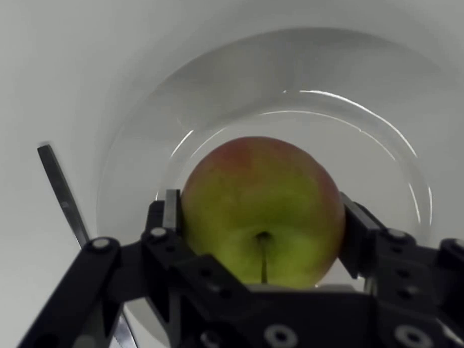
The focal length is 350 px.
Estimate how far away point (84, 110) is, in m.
0.25
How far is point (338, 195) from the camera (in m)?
0.14
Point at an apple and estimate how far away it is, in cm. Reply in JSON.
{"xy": [262, 200], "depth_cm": 12.8}
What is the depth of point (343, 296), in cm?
8.7
